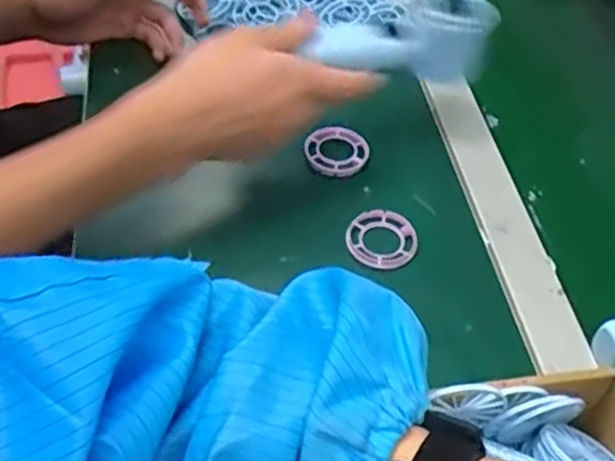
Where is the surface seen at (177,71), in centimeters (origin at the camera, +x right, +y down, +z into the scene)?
(-8.4, -10.2, 47.6)

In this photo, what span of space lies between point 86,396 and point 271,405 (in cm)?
7.0

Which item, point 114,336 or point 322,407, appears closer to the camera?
point 114,336

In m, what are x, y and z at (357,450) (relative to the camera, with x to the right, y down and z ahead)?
(0.019, 0.083, 0.274)

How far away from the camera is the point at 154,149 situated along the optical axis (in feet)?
1.580

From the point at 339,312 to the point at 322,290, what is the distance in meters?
0.029

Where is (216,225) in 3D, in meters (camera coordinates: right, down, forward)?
(-0.075, -0.004, 0.604)

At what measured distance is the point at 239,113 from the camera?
491 millimetres

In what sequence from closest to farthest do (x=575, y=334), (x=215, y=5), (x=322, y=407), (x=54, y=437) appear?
(x=54, y=437) → (x=322, y=407) → (x=575, y=334) → (x=215, y=5)

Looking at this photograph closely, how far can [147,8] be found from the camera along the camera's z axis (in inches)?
26.75

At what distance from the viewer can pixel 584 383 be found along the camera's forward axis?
38.1 centimetres

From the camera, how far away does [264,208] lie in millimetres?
606

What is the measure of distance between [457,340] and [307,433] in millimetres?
237

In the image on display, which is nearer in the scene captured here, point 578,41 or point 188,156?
point 188,156

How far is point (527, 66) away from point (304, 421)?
3.617 ft

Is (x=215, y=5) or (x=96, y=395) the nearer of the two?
(x=96, y=395)

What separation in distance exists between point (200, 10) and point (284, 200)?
19.7 cm

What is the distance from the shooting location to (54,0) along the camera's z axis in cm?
64.5

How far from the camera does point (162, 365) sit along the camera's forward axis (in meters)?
0.281

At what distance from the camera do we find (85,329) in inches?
9.75

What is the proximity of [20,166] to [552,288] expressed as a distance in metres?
0.368

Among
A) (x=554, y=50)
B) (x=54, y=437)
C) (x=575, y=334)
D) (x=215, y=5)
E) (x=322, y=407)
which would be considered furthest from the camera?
(x=554, y=50)

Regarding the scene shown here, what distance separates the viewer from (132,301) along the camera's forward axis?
263 mm
